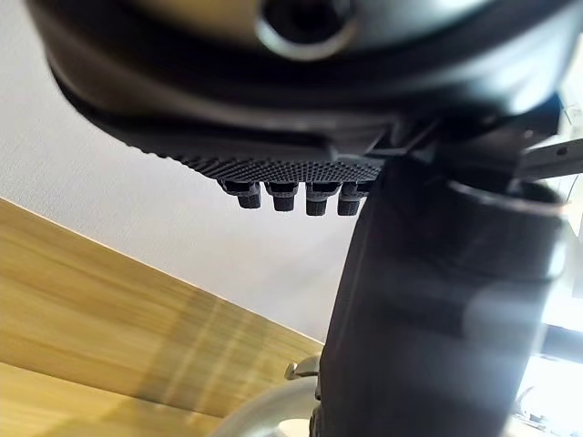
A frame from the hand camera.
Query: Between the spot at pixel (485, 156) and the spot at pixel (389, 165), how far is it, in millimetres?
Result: 17 mm
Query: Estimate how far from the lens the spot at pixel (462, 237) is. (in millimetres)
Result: 48 mm
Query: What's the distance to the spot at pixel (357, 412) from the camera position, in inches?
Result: 2.4 in
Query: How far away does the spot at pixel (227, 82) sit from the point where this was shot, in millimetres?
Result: 45 mm
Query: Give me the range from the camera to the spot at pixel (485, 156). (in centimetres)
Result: 4.8 cm
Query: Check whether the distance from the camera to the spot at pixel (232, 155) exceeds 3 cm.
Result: yes
